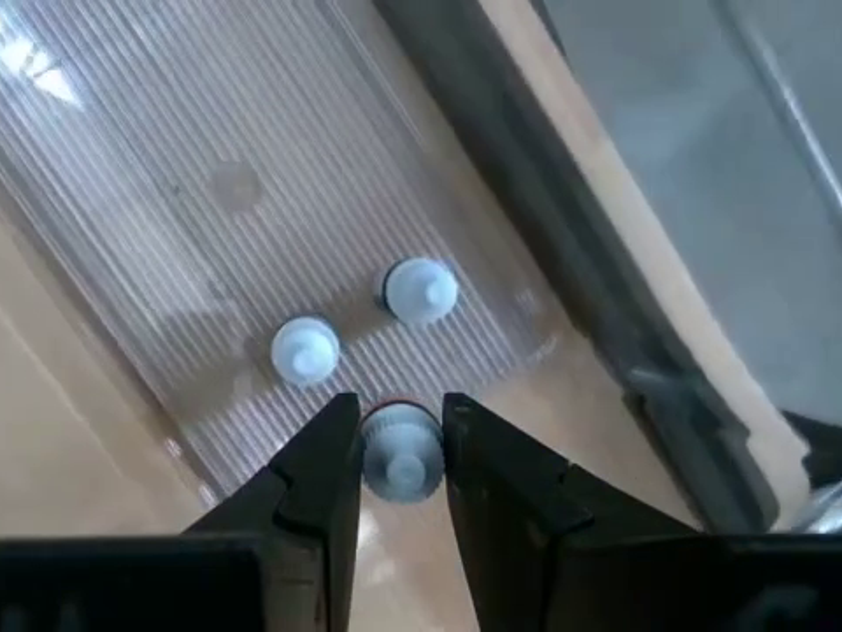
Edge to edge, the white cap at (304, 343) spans 2.2 centimetres.
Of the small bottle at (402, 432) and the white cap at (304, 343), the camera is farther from the white cap.
